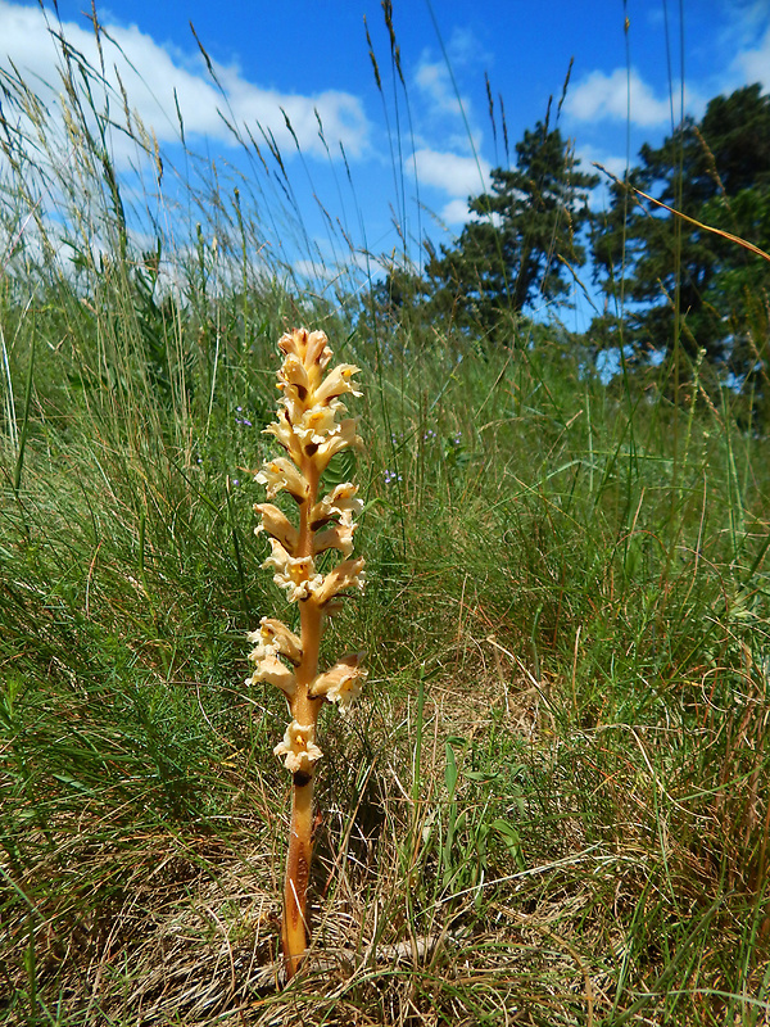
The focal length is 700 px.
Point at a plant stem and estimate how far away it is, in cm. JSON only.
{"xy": [302, 778], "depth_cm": 25.5}
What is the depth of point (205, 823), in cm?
30.4
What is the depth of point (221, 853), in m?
0.31
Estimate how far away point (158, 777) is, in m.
0.31
